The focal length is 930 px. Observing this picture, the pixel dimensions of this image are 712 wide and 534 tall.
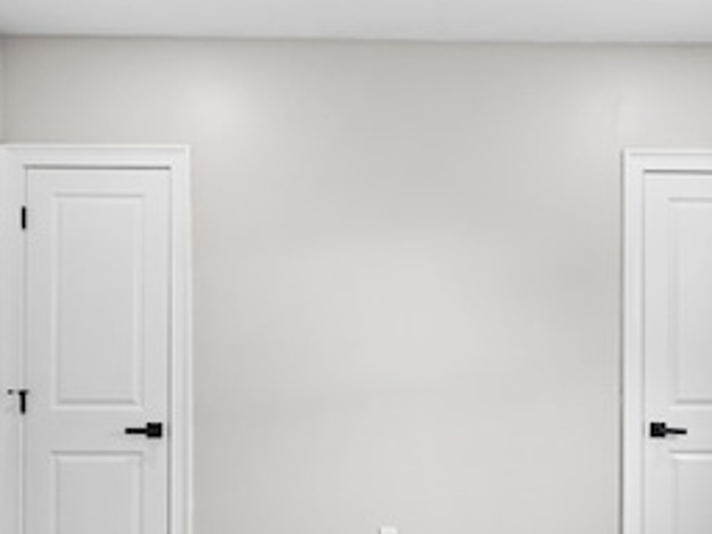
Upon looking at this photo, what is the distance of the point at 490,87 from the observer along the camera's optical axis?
4.10m

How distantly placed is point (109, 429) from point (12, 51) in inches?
65.6

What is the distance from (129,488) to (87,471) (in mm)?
190

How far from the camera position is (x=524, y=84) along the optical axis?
410 cm

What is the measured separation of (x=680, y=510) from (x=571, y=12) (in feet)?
7.04

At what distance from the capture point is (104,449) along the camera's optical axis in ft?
13.0

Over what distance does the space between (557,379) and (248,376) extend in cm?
134

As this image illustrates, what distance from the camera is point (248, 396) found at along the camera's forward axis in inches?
157

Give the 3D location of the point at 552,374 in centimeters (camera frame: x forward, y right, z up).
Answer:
(396, 86, -47)

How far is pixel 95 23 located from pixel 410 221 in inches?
60.0

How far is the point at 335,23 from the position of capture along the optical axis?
3.95 metres

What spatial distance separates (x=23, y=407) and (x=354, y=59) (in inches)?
80.9

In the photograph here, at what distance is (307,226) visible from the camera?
4.06 meters

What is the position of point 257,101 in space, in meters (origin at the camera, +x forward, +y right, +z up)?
(4.12, -0.42, 0.70)

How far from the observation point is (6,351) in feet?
13.0

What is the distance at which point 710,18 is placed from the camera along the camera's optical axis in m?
3.80

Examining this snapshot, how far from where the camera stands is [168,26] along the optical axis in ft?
13.2

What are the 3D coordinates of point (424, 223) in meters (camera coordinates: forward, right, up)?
(4.05, 0.30, 0.18)
